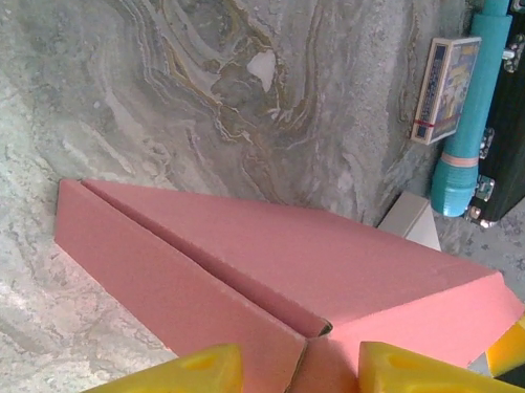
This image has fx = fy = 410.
axial distance tip to the pink paper box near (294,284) ... 1 inch
